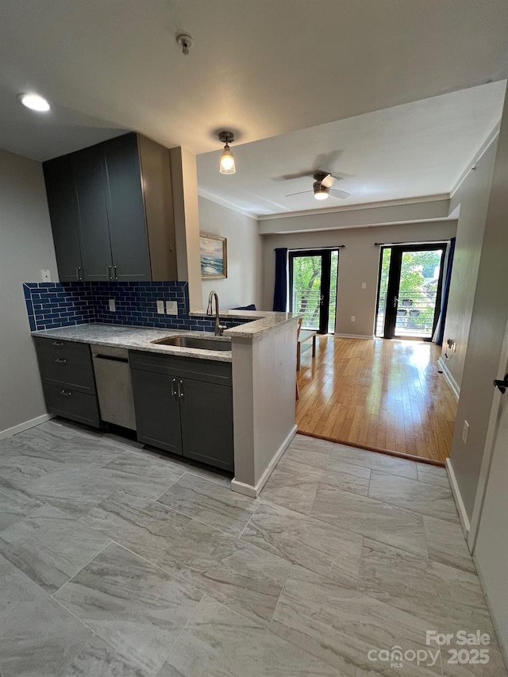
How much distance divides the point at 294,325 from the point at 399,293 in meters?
4.56

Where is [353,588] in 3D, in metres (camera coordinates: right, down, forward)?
(0.45, 1.13, 1.25)

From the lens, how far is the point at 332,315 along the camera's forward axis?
21.3ft

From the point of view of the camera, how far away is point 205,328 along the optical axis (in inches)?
97.7

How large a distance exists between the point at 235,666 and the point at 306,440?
1.53 metres

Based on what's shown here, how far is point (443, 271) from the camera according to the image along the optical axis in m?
5.37

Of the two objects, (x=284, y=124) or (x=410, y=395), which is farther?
(x=410, y=395)

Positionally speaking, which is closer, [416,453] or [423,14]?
[423,14]

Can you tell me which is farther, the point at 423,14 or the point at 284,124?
the point at 284,124

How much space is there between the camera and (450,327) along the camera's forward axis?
3908 mm

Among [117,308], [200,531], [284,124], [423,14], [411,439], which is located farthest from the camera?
[117,308]

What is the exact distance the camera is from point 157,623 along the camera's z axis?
1.13 m

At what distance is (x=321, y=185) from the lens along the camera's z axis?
3584 millimetres

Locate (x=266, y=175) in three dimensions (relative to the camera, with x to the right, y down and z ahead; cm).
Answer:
(16, -212, 361)

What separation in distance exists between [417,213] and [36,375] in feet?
19.6

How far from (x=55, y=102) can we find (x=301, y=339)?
3494 millimetres

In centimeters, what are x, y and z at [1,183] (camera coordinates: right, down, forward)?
(-208, -128, 229)

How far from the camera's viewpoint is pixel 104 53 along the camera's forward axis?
4.44 feet

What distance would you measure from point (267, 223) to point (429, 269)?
3436mm

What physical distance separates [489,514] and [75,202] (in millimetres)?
3515

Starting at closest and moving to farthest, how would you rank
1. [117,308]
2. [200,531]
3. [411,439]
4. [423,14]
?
[423,14], [200,531], [411,439], [117,308]

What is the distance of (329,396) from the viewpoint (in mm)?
3262

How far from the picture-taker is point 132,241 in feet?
7.50
